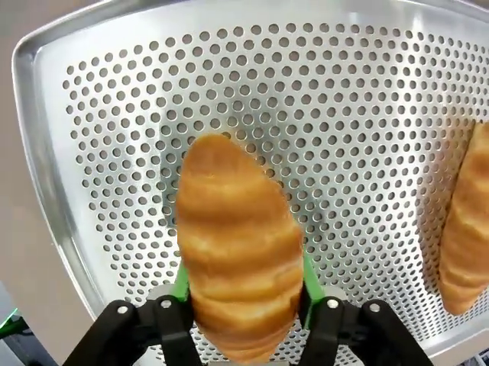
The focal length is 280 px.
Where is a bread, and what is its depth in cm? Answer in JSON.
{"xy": [240, 235], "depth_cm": 10.1}
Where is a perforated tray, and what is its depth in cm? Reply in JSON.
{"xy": [355, 98], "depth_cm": 12.7}
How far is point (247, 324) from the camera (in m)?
0.104
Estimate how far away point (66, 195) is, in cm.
13.9
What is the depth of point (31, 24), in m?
0.104
